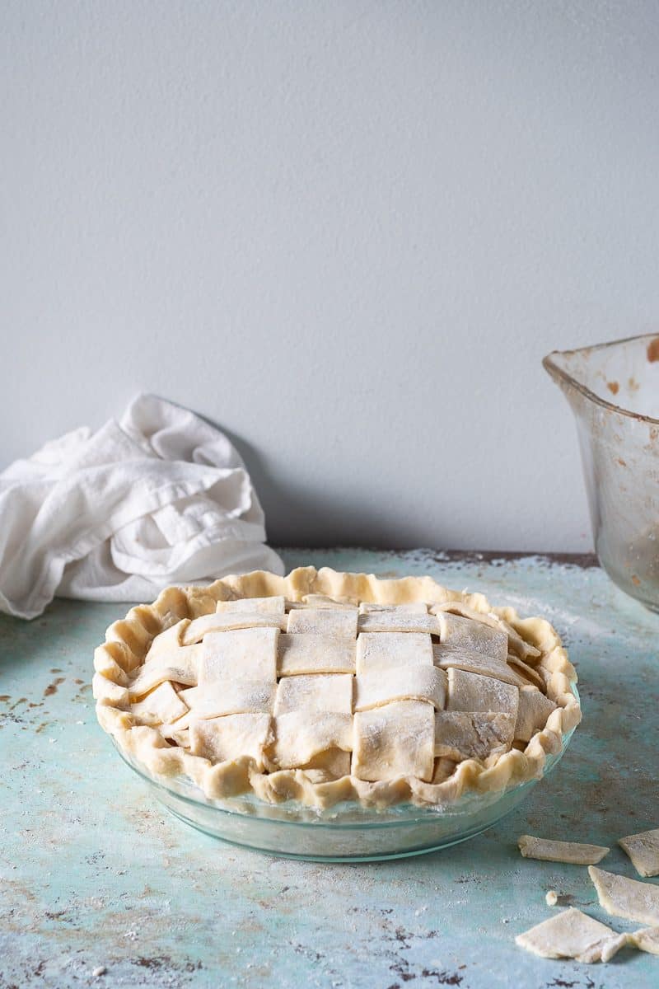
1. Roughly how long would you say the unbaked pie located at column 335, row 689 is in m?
0.250 meters
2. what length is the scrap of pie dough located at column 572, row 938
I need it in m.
0.052 meters
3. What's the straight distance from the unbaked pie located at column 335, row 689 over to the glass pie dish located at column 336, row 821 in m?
0.073 meters
